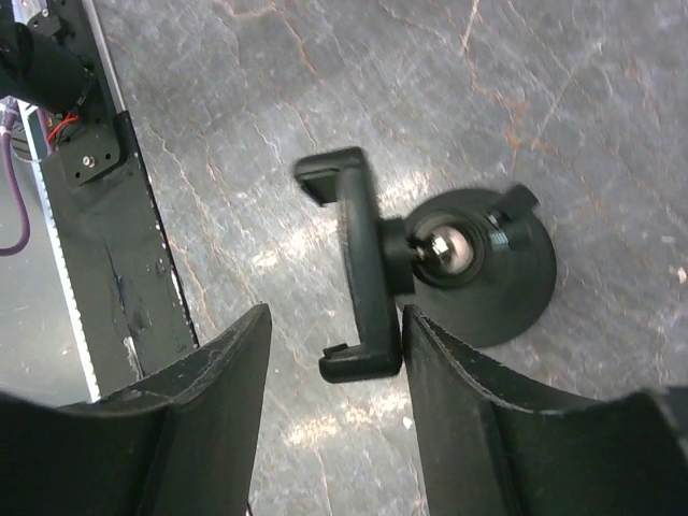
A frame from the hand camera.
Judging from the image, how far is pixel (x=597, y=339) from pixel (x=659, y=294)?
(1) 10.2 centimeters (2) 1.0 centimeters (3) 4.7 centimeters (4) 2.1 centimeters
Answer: 3
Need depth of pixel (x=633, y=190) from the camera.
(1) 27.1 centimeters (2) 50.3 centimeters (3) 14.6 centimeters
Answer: 1
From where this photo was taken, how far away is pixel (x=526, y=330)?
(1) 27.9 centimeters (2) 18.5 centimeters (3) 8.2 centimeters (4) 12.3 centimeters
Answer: 1
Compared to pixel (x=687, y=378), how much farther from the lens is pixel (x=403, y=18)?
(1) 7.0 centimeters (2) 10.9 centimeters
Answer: 1
